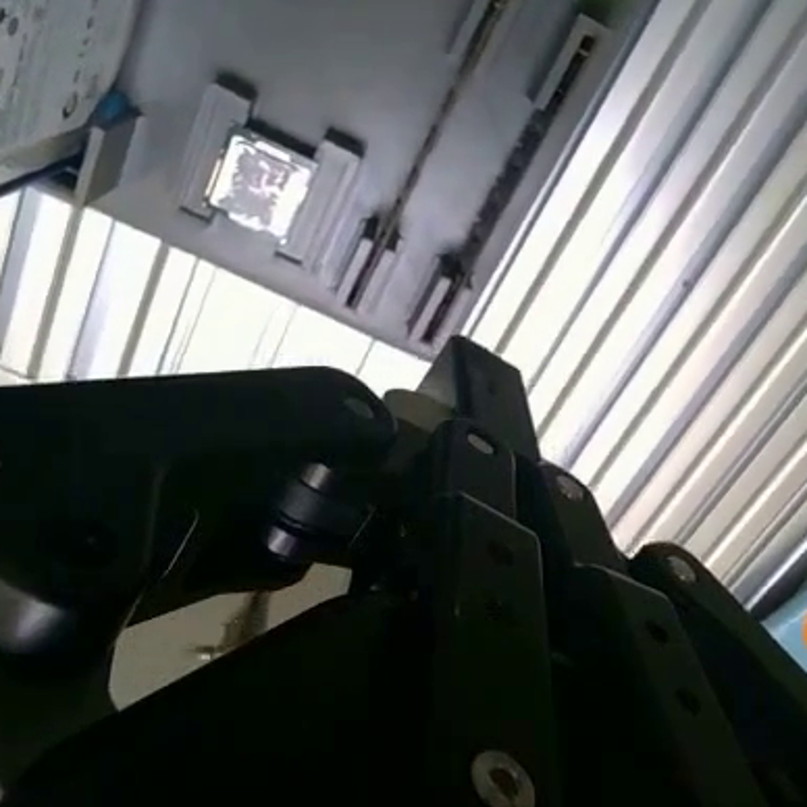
Q1. how far away is the processor chip from the camera in this shot
Use inches.
A1. 13.0 inches.

Q2. Would a 0.8 inches slot accommodate the processor chip widthwise?
A2. No.

